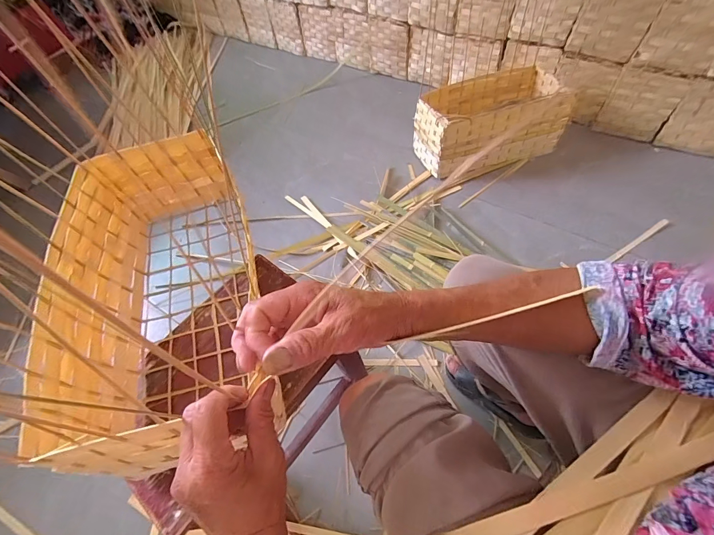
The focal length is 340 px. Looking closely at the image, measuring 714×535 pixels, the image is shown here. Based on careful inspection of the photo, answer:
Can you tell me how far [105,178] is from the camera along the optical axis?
1.747 feet

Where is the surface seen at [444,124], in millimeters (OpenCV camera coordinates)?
(252, -416, 980)

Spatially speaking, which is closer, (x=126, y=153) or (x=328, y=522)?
(x=126, y=153)

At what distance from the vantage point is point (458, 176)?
1121 mm

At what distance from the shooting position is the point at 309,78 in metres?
1.568

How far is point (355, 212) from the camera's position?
106.2cm

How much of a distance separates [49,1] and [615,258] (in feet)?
9.172

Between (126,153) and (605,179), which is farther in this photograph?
(605,179)

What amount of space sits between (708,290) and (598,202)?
948 mm

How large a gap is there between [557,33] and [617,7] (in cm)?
15.7

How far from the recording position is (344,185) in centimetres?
117.5

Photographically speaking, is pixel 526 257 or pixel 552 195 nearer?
pixel 526 257

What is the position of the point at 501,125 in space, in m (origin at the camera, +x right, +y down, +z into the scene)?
(0.434, -0.429, 1.020)

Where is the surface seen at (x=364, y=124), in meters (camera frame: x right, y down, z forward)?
(0.028, -0.567, 1.336)

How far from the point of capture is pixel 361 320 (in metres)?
0.259

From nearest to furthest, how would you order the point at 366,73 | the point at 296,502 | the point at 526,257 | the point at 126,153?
the point at 126,153, the point at 296,502, the point at 526,257, the point at 366,73

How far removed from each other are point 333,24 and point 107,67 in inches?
56.17

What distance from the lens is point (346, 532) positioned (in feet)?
2.145

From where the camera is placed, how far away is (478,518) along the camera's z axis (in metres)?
0.300

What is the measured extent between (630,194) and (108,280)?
134.2cm

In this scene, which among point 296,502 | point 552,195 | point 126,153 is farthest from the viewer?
point 552,195

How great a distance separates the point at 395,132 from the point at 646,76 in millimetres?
775

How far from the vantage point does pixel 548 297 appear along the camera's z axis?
0.956 feet
